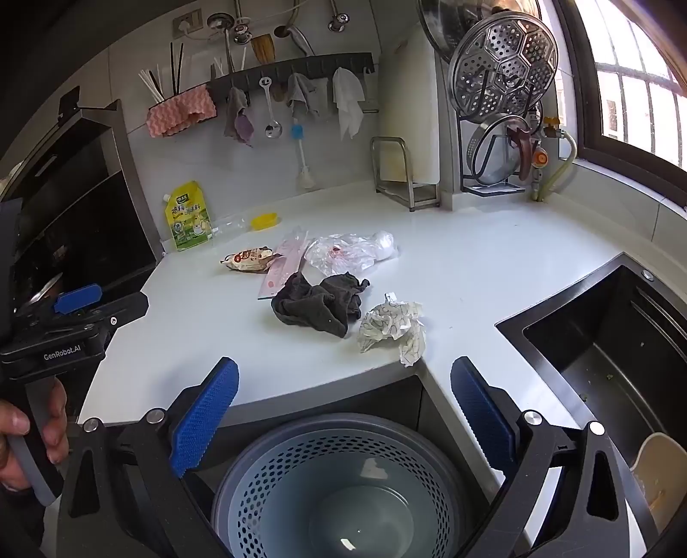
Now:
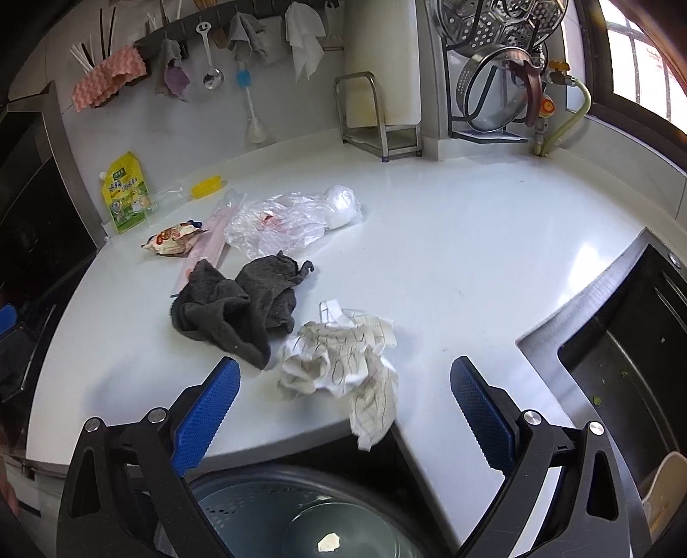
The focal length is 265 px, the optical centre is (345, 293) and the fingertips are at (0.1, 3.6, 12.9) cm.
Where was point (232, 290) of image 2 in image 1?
[321, 291]
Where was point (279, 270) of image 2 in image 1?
[348, 283]
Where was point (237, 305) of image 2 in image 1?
[328, 299]
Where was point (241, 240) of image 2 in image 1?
[320, 263]
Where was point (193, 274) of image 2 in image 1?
[293, 280]
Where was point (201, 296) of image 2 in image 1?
[295, 295]
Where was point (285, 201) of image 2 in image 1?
[347, 239]
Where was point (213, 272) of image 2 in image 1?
[303, 281]
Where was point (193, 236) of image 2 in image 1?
[272, 258]
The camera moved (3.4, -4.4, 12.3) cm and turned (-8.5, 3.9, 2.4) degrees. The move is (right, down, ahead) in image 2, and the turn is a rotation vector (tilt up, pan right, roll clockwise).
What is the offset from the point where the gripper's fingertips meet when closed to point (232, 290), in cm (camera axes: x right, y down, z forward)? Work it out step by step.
Same point in image 1: (321, 291)
Lens distortion: too large to triangulate
Depth by eye ≈ 18.1 cm
Right of the camera ≈ -8.3 cm
Down from the camera ≈ -0.2 cm
From the fingertips = (right, down, depth) - fingertips = (-8.3, -0.2, 18.1) - (0.1, 3.6, 12.9) = (-8.4, -3.8, 5.2) cm
Would closing now pinch that exact spot? no
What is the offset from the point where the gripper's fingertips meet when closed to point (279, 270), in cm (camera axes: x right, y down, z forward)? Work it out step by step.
Same point in image 1: (348, 283)
Lens distortion: small
With the camera's turn undone = (348, 283) rotated by (8.5, -3.9, -2.4) degrees = (329, 243)
Parallax in x = 329 - 279 = 50 px
Pixels from centre = 329 - 345 = -16 px
Depth = (focal length * move right - pixels from centre * move ahead) / parallax = (265 * 3.4 - (-16) * 12.3) / 50 = (901 - (-196.8)) / 50 = 1097.8 / 50 = 22.0 cm
Right of the camera ≈ -5.6 cm
Down from the camera ≈ -2.0 cm
From the fingertips = (right, down, depth) - fingertips = (-5.6, -2.0, 22.0) - (0.1, 3.6, 12.9) = (-5.7, -5.6, 9.1) cm
Would closing now pinch that exact spot? no
